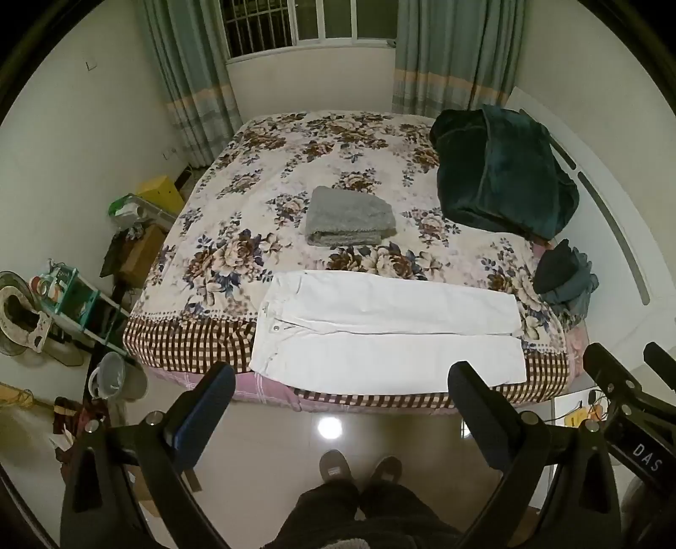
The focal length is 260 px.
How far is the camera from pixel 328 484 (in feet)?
2.40

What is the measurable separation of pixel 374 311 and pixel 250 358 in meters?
0.38

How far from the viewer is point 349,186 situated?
103.5 centimetres

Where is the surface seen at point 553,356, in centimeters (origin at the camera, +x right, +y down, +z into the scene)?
(72.2, 23.9, 63.3)

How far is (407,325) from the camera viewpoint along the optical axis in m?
0.71

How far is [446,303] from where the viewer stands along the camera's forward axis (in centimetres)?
74.9

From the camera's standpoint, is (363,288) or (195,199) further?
(195,199)

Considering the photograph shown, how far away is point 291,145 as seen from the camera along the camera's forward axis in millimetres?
1228

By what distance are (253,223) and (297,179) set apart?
0.30m

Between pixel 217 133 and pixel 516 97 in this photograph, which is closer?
pixel 516 97

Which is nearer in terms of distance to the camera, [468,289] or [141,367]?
[468,289]

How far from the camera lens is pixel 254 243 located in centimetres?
88.9

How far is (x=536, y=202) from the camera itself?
0.75 metres

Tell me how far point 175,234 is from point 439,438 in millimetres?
1474

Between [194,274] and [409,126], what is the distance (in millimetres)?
1398

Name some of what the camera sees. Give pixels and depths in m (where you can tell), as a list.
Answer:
- bed (295,178): 1.072 m
- folded grey towel (348,215): 0.844 m
- dark green blanket (503,173): 0.769 m
- bin (110,375)
- headboard (604,202)

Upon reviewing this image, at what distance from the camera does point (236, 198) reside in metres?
1.03

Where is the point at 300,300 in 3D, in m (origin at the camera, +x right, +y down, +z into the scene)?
(-0.119, 0.044, 0.766)
